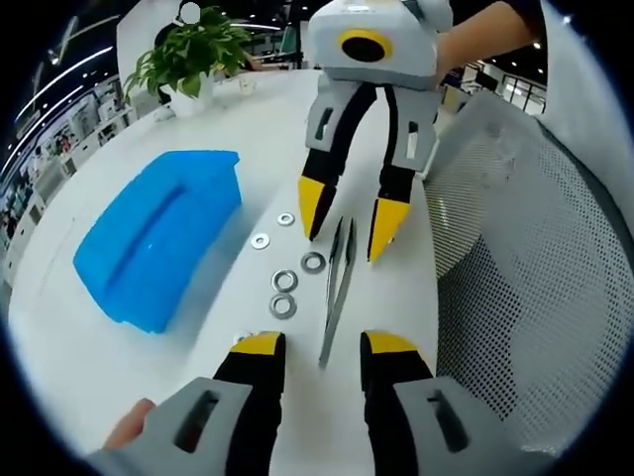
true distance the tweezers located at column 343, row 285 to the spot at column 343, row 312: 21mm.
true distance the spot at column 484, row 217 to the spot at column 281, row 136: 312mm.
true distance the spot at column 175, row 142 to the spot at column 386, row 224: 441mm.
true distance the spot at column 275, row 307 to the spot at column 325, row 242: 68mm.
